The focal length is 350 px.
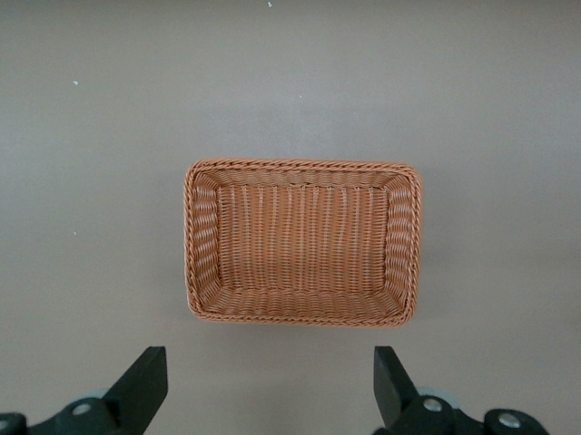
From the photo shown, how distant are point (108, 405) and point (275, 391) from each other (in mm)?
548

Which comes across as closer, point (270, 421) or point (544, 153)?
point (544, 153)

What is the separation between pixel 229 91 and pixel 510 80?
435 mm

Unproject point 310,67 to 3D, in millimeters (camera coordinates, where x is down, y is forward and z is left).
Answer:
(-239, 543, -27)

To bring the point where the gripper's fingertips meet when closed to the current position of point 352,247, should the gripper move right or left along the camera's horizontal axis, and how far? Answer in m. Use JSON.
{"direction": "right", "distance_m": 0.107}

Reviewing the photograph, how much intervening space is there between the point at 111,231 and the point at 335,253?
0.373 m

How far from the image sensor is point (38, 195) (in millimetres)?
578

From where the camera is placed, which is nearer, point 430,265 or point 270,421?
point 430,265

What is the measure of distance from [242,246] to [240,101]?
0.764 ft

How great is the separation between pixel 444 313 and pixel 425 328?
0.041 meters

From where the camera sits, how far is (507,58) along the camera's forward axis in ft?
1.747

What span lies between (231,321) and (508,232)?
1.519 ft

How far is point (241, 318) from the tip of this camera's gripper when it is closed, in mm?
386

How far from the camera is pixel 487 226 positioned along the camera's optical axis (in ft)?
1.847

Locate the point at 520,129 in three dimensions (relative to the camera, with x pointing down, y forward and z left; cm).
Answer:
(-14.4, 54.4, -35.5)

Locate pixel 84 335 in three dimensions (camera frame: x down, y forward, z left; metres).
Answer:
(0.199, 0.605, 0.361)

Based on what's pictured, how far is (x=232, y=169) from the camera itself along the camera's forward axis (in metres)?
0.508

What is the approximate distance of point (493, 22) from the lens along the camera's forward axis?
1.730 ft

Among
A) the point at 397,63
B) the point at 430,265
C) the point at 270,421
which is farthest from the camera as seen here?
the point at 270,421

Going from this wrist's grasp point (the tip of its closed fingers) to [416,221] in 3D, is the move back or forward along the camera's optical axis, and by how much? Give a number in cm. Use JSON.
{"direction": "forward", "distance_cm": 33.3}

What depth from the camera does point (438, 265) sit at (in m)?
0.573

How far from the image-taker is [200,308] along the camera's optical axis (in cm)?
53.5

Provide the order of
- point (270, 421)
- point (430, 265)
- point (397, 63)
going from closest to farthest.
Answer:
1. point (397, 63)
2. point (430, 265)
3. point (270, 421)

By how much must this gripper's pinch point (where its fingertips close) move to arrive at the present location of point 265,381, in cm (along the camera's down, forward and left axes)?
(21.5, 44.0, 3.8)

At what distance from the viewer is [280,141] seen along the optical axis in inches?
21.94

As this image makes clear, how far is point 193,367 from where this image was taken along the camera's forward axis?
60.5cm

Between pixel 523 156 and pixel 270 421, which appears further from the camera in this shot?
pixel 270 421
